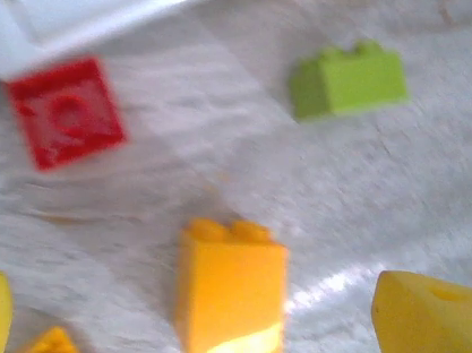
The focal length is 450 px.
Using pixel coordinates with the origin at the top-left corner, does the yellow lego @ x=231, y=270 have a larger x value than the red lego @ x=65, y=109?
yes
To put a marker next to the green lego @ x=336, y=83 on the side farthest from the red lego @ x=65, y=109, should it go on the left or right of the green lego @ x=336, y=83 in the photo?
right
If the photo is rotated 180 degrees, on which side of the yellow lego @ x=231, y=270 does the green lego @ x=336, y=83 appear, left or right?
left
